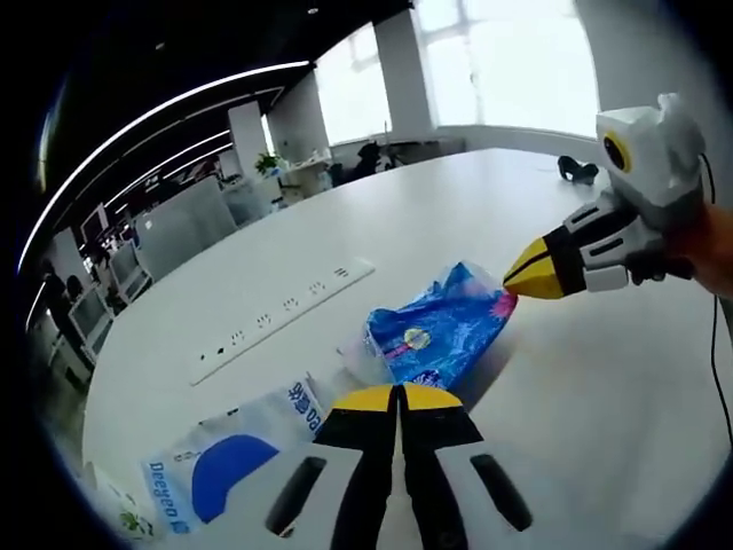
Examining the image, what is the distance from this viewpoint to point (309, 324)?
0.260 meters

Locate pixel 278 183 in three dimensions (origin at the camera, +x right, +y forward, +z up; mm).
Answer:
(-2359, 4458, 2095)

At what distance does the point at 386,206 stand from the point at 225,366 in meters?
0.463

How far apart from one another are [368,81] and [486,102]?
5.705 feet

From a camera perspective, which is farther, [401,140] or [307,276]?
[401,140]

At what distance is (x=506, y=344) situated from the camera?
194 mm

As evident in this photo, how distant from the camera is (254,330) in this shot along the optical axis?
265 mm

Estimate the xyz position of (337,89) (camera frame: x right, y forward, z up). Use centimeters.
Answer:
(-83.5, 287.2, 304.1)

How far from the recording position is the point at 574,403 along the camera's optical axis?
0.129 meters

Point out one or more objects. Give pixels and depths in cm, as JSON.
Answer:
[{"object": "blue printed plastic pack", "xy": [441, 335], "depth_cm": 17.0}, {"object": "white power strip", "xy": [285, 320], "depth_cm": 27.2}, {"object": "white table", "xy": [574, 389], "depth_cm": 13.9}]

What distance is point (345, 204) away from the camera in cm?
63.3

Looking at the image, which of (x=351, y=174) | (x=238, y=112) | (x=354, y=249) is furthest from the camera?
(x=238, y=112)

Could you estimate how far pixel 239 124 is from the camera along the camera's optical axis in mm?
3600

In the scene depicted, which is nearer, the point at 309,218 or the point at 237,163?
the point at 309,218

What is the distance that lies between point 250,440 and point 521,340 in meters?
0.245

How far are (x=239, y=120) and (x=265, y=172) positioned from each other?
2.622 metres

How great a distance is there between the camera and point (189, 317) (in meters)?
0.313

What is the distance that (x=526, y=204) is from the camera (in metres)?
0.454
